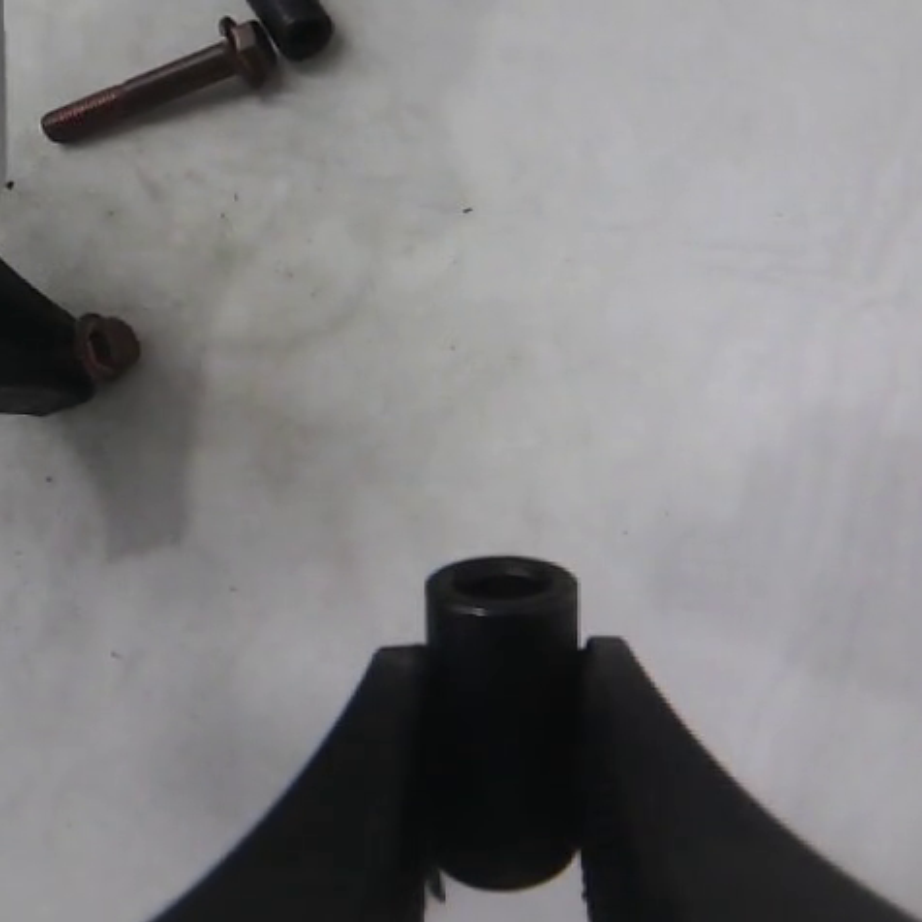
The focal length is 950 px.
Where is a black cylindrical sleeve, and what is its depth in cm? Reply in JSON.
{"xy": [502, 737], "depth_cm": 10.4}
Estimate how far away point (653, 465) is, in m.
0.236
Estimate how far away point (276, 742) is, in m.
0.246
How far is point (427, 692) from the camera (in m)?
0.108
